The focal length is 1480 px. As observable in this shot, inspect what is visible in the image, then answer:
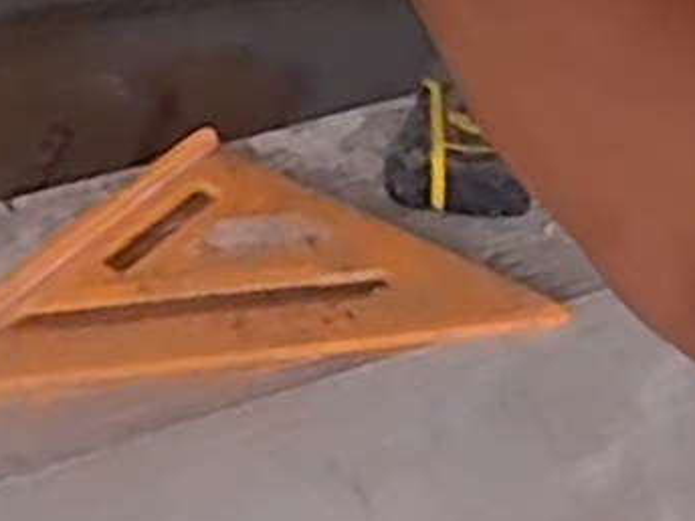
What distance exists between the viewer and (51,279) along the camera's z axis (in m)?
0.58

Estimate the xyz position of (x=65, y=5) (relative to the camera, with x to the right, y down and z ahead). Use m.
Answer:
(-0.411, -0.375, 2.207)

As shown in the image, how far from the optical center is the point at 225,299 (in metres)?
0.58

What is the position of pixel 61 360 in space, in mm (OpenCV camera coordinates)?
(-105, 37, 557)

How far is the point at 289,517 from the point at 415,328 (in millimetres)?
98

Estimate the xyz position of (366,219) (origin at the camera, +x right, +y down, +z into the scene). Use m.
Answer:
(0.008, -0.017, 0.614)

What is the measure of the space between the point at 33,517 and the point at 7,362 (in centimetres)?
5.8

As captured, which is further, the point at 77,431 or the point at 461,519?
the point at 461,519

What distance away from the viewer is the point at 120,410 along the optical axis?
54.2 cm

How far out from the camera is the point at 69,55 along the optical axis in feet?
7.40

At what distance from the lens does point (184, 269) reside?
58.8cm

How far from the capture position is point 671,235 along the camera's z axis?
35.6cm

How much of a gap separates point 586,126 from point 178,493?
26.3 cm

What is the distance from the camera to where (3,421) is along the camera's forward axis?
1.773ft

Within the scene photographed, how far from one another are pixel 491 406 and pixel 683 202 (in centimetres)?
26.4

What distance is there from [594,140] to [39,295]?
0.916 ft

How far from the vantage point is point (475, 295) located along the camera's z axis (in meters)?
0.58

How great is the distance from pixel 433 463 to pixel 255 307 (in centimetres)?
10.3

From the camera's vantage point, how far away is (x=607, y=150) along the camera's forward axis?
36.1 centimetres
